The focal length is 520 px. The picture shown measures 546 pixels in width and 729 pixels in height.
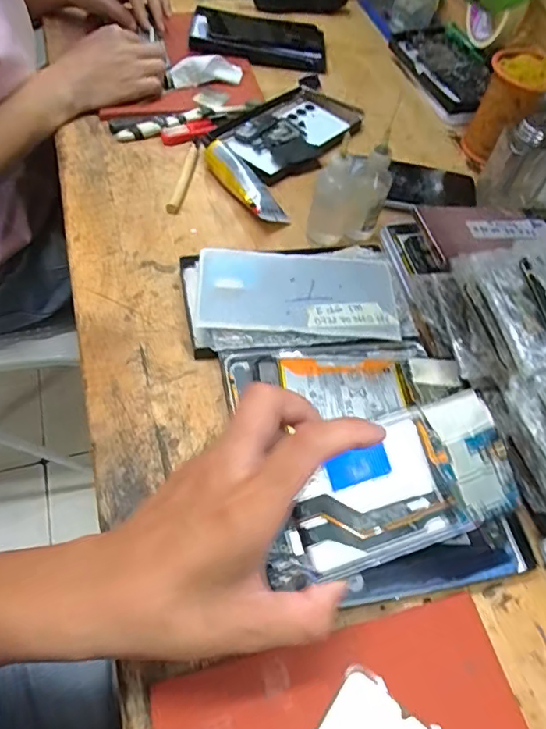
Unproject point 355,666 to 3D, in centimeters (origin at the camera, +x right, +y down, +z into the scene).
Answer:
(4.8, 17.5, 30.0)

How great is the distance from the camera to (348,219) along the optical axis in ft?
1.577

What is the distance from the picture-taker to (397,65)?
70.1 cm

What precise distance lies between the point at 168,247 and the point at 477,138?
383 millimetres

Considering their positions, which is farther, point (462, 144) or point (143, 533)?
point (462, 144)

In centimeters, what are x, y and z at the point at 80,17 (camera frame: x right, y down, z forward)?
(-24.7, -44.6, 66.6)

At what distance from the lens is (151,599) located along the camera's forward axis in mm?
227

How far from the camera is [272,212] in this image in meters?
0.500

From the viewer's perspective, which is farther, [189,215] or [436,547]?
[189,215]

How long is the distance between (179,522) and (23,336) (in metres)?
0.602

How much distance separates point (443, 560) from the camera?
34.2cm

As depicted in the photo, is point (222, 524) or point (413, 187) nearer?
point (222, 524)

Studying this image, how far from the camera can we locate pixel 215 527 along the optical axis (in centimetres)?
23.0

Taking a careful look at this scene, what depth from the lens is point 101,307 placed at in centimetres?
43.0

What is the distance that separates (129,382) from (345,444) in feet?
0.695

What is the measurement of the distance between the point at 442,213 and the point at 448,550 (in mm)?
290

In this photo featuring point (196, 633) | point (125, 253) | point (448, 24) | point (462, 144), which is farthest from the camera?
point (448, 24)

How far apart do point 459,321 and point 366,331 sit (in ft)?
0.235

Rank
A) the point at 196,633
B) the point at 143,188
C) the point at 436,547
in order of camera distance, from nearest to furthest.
1. the point at 196,633
2. the point at 436,547
3. the point at 143,188

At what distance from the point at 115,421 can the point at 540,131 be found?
0.459 m

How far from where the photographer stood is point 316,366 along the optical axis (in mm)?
393

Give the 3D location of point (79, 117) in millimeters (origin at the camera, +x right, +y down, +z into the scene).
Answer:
(-208, -266, 557)

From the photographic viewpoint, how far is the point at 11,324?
70.4cm
